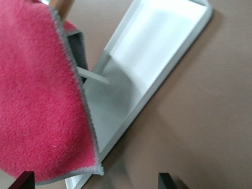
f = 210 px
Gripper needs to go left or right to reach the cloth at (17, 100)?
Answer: Left
